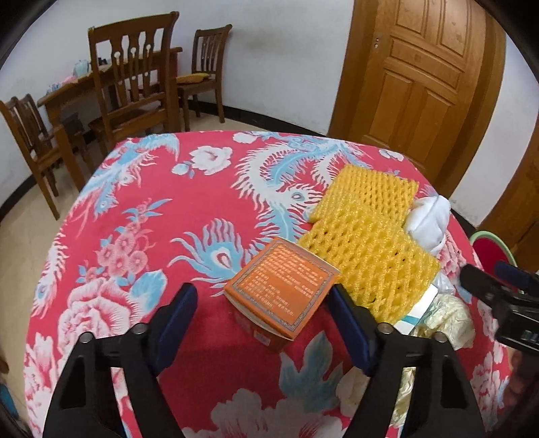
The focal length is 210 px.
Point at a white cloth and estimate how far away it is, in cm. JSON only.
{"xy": [426, 219], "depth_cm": 12.9}
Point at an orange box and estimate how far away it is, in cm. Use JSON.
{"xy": [283, 286], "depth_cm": 10.4}
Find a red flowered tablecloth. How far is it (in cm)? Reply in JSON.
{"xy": [141, 209], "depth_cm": 18.9}
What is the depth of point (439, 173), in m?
1.09
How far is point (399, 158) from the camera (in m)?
0.34
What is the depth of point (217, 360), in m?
0.11
